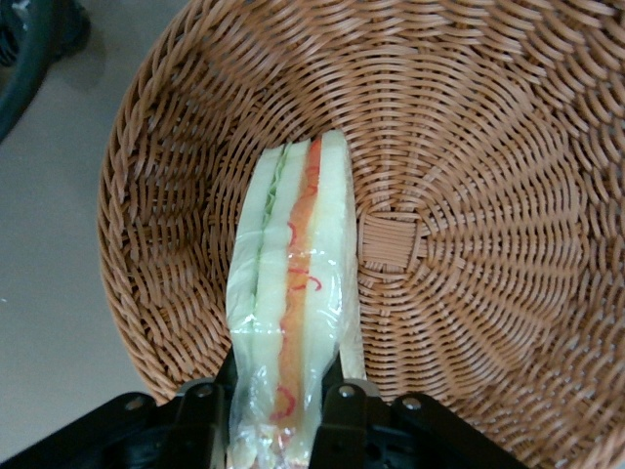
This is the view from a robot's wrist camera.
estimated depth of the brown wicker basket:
20 cm.
